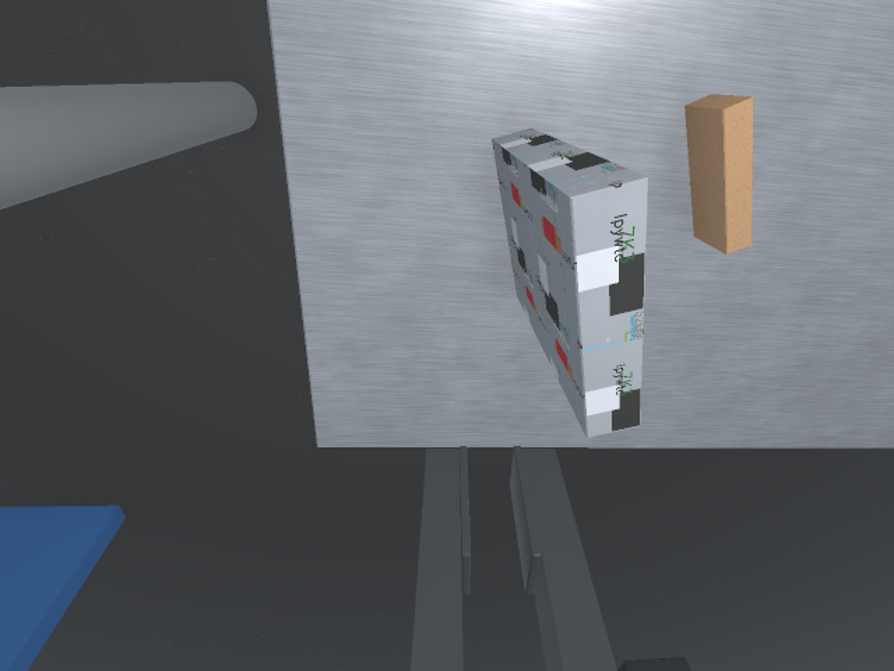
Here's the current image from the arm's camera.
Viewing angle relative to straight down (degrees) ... 33
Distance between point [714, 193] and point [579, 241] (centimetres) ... 23.2
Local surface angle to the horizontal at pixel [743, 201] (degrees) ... 1
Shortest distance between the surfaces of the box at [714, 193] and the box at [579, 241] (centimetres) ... 12.2
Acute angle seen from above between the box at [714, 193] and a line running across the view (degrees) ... 68
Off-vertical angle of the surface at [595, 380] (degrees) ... 90
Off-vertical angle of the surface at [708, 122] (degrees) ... 0
